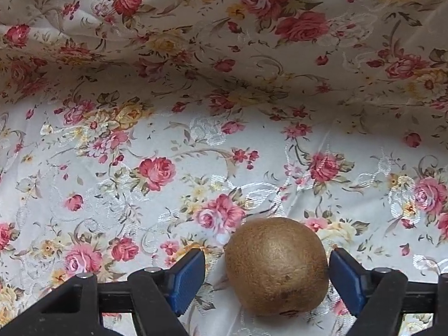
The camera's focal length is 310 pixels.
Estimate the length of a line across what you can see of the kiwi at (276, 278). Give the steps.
Real size ≈ 5.0 cm
Opposite edges: (273, 217), (278, 315)
Apparent size = √((278 − 273)² + (315 − 217)²) = 98 px
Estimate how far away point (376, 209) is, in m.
0.20
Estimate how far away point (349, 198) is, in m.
0.20
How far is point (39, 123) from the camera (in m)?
0.20
